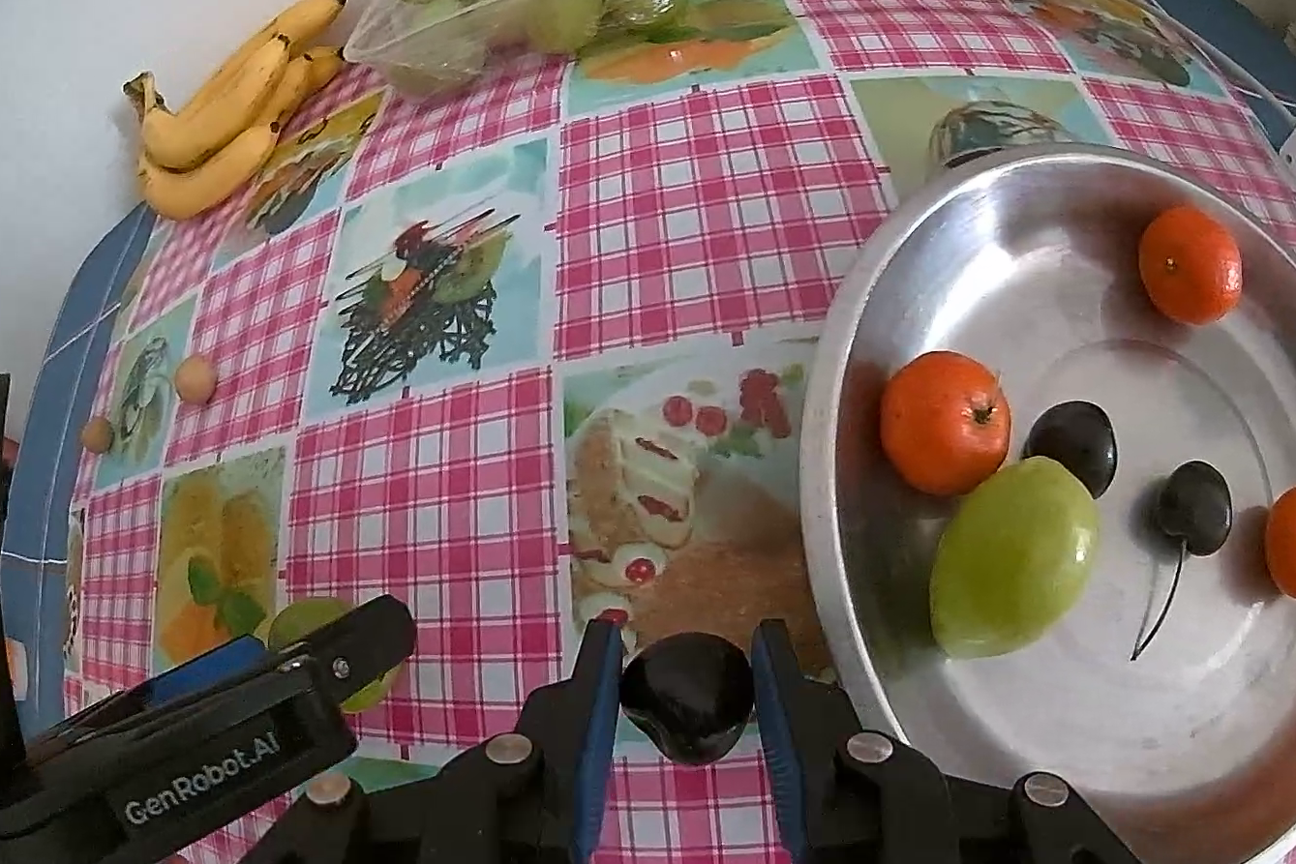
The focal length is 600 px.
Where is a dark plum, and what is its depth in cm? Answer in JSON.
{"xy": [684, 687], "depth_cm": 11.3}
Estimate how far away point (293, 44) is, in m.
0.254
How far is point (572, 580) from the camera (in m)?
0.174
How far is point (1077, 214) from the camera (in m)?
0.154
